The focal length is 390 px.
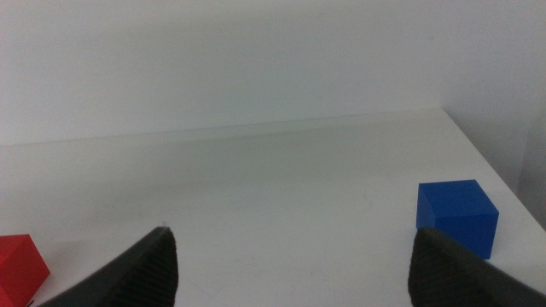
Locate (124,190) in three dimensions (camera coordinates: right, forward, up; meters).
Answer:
(-0.193, 0.503, -0.049)

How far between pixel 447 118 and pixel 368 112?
119 mm

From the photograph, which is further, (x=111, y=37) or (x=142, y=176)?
(x=111, y=37)

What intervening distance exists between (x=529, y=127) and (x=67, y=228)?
2.294ft

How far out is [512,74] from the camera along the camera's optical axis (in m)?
0.600

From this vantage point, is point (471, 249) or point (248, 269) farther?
point (248, 269)

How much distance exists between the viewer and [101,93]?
2.117ft

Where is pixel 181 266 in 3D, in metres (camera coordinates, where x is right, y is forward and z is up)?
(-0.088, 0.371, -0.109)

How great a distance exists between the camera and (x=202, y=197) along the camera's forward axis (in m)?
0.472

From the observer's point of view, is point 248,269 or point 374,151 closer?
point 248,269

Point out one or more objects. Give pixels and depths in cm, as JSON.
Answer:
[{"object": "blue cube", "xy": [457, 217], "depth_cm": 30.6}]

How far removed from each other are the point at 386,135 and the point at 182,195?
305mm

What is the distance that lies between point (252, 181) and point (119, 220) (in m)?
0.162

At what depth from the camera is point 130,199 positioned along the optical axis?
482 millimetres

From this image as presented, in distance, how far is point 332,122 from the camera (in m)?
0.625

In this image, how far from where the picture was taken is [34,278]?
14.06 inches

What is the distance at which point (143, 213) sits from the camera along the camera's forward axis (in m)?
0.453

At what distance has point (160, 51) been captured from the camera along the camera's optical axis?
1.991 feet
